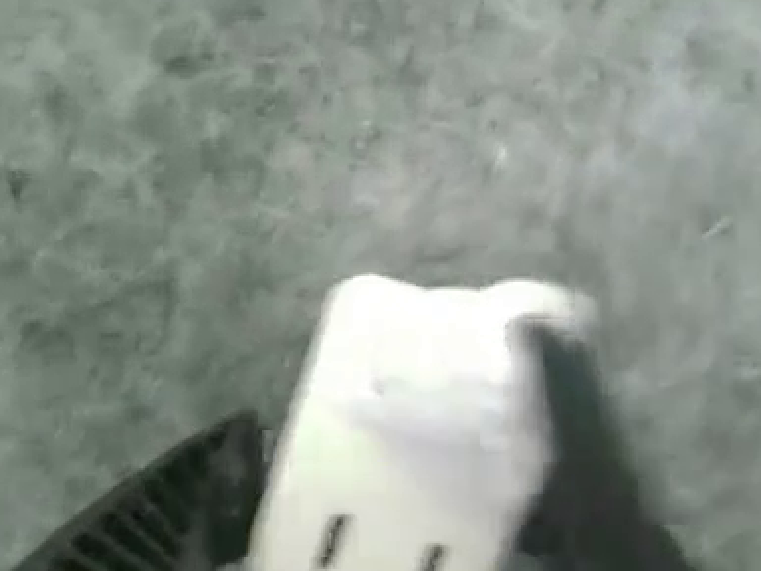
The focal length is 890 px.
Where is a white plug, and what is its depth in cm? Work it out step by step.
Pixel: (407, 476)
Endpoints: (276, 462), (511, 540)
Size in pixels = √((511 - 276)² + (540 - 462)²) = 248 px
Physical size ≈ 3.1 cm
Distance = focal length × physical size / size in pixels = 890 × 3.1 / 248 = 11.1 cm
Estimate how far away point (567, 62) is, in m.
0.12
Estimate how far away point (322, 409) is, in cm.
11.2
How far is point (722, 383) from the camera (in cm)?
12.1
